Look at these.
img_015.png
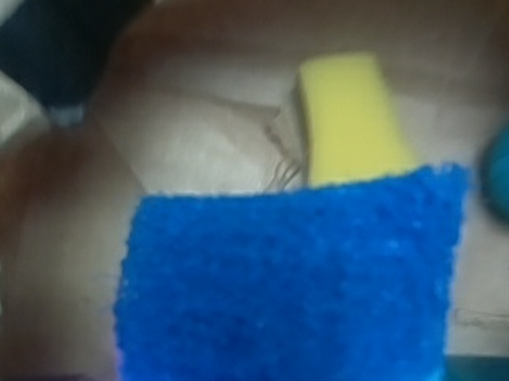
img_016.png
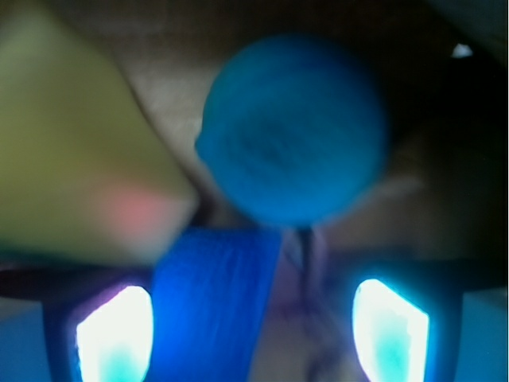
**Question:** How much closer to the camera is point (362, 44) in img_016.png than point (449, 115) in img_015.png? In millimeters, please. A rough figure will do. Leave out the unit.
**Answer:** 107

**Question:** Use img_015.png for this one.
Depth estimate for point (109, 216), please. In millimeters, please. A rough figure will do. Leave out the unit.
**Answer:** 190

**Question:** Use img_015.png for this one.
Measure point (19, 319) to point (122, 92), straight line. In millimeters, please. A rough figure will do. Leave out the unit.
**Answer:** 91

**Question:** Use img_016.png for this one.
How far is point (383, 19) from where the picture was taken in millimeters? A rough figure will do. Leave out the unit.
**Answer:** 90

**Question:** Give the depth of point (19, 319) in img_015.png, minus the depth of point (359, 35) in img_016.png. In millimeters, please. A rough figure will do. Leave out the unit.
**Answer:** 95

